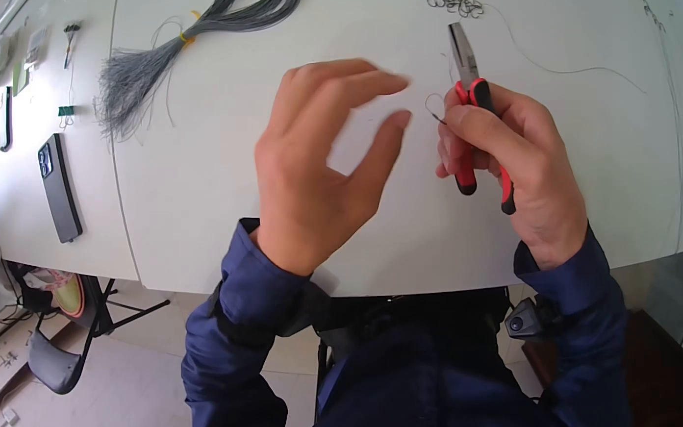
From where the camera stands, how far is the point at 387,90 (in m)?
0.147

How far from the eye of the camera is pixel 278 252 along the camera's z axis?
0.185 meters

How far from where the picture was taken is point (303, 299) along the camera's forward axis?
0.850 ft

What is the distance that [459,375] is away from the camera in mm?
253

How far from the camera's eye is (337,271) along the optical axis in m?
0.285

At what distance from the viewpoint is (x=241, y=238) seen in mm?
209

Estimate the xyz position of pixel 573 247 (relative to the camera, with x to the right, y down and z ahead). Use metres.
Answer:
(0.149, 0.021, 0.150)

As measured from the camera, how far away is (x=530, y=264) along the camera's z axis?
0.203 meters

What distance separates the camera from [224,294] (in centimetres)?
21.3

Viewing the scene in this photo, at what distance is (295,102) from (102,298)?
1.188 metres

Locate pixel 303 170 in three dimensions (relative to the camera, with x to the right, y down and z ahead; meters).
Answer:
(-0.018, -0.020, 0.139)

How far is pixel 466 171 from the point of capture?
20.6 centimetres

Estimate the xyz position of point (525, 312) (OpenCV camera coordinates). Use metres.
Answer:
(0.151, 0.080, 0.203)
